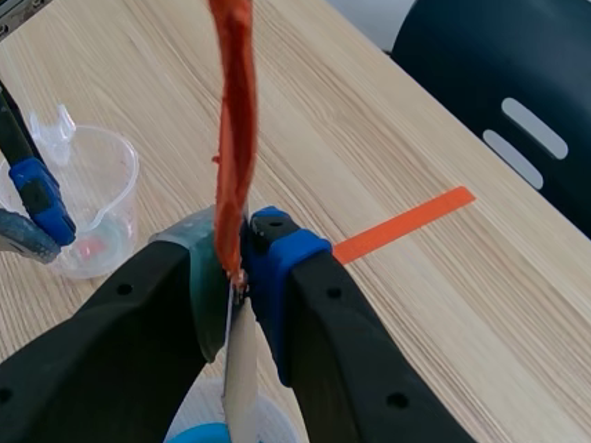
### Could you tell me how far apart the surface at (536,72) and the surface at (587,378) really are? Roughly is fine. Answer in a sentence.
Measured in 3D, the distance from the surface at (536,72) to the surface at (587,378) is 37 cm.

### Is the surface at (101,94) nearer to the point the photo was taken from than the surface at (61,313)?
No

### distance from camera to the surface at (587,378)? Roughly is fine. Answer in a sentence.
In this image, the depth of the surface at (587,378) is roughly 41 cm.

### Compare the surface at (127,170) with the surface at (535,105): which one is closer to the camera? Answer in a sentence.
In the comparison between the surface at (127,170) and the surface at (535,105), the closer to the camera is the surface at (127,170).

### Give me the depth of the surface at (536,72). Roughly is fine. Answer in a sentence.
The camera is separated from the surface at (536,72) by 62 cm.

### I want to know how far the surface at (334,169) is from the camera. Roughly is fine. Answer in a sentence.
The surface at (334,169) lies at roughly 51 cm from the camera.

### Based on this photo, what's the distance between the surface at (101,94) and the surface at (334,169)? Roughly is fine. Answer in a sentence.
The vector from the surface at (101,94) to the surface at (334,169) has a length of 25 cm.

